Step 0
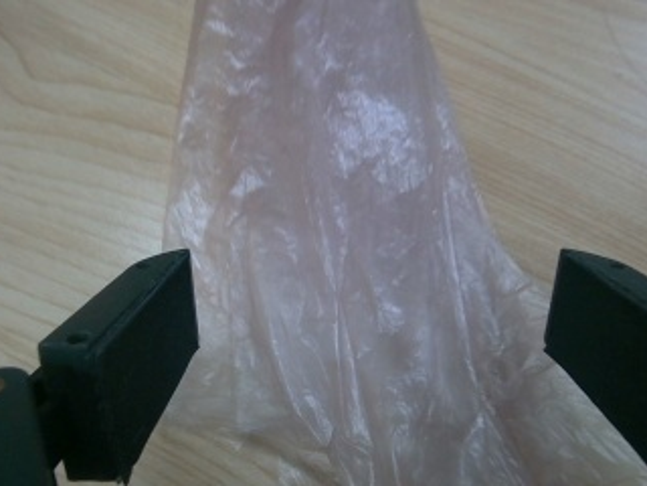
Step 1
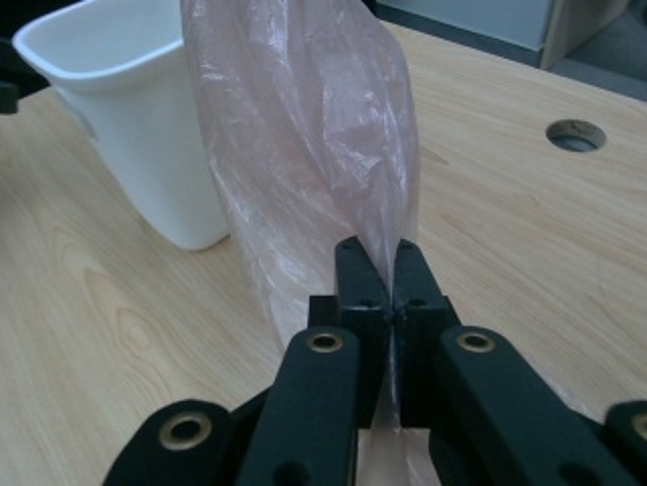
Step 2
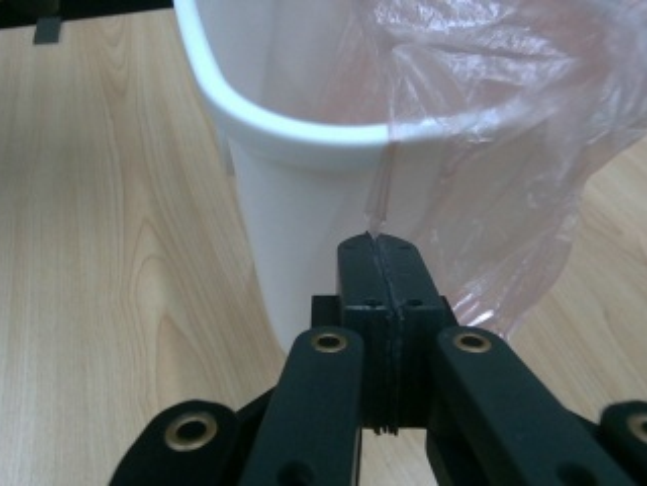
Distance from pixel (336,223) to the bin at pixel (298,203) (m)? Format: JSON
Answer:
{"value_m": 0.012}
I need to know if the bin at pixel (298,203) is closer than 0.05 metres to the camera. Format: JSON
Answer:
{"value": false}
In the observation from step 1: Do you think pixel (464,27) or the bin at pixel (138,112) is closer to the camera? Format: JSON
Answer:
{"value": "bin at pixel (138,112)"}
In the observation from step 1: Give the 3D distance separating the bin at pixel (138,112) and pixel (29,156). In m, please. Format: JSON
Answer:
{"value_m": 0.312}
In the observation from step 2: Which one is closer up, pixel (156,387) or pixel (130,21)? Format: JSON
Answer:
{"value": "pixel (156,387)"}
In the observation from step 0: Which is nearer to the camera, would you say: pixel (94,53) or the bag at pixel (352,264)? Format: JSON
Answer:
{"value": "bag at pixel (352,264)"}
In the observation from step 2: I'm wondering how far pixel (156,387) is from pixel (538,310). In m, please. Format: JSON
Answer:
{"value_m": 0.206}
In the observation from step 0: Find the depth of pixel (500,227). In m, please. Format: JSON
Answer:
{"value_m": 0.136}
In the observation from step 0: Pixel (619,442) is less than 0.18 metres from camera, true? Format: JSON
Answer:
{"value": true}
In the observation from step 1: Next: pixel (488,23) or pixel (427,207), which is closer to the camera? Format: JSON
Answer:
{"value": "pixel (427,207)"}
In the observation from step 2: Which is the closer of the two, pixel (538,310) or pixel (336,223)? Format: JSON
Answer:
{"value": "pixel (336,223)"}
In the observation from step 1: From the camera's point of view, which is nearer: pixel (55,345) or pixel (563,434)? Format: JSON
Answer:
{"value": "pixel (563,434)"}
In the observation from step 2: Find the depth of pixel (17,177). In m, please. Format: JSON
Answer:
{"value_m": 0.298}
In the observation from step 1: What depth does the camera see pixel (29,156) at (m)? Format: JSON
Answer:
{"value_m": 0.477}
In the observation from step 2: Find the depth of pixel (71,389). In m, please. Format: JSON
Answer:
{"value_m": 0.212}
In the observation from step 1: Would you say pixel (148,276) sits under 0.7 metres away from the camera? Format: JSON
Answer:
{"value": true}
